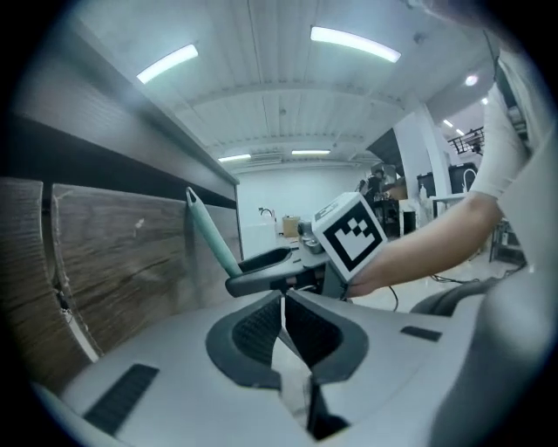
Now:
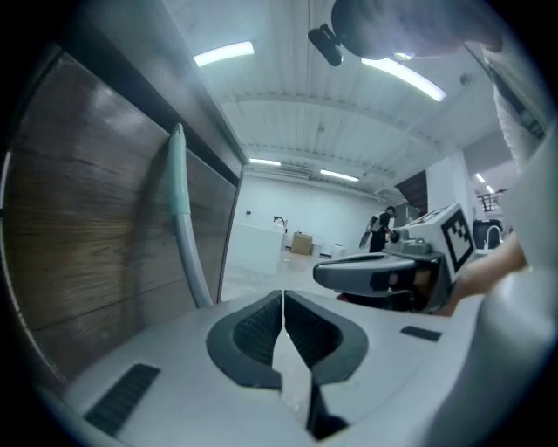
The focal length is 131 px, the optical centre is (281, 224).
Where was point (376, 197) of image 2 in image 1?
[350, 164]
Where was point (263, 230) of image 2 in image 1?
[255, 226]
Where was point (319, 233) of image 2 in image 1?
[305, 212]
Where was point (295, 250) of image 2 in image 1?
[287, 234]
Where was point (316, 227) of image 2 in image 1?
[300, 206]
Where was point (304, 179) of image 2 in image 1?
[277, 164]
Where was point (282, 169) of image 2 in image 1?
[253, 160]
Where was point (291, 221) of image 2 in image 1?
[277, 210]
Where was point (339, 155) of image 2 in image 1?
[306, 133]
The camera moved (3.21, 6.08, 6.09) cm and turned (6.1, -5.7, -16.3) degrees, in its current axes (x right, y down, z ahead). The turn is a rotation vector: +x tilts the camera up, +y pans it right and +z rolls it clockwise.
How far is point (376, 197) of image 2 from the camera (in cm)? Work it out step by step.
Same point in image 1: (350, 164)
Lens distortion: too large to triangulate
Estimated depth ≈ 430.7 cm
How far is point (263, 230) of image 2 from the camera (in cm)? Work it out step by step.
Same point in image 1: (255, 226)
Lens distortion: small
Corrected for the turn = (255, 226) rotated by (-6.1, 5.7, 16.3) degrees = (267, 234)
Disparity in x = 267 - 263 = 4 px, too small to triangulate
Estimated depth ≈ 170.6 cm
